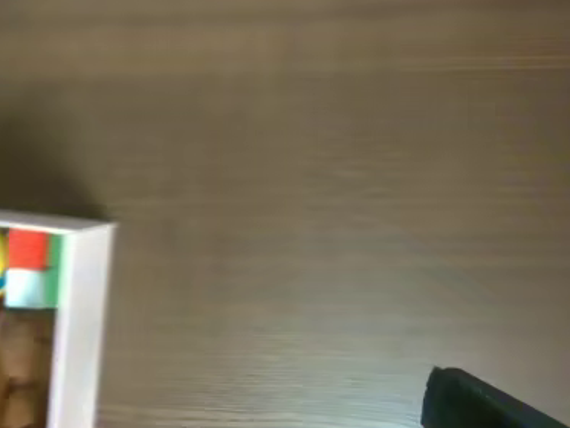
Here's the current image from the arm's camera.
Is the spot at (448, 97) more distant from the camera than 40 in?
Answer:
no
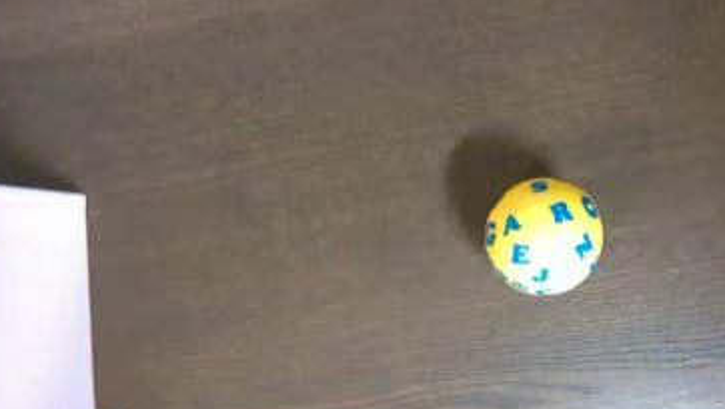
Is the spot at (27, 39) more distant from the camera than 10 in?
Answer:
yes
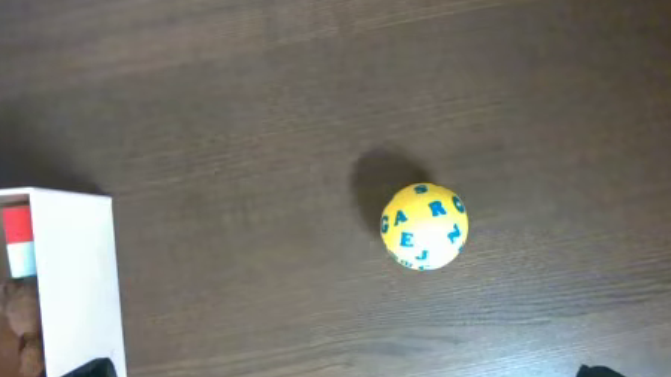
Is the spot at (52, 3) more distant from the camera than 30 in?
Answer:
no
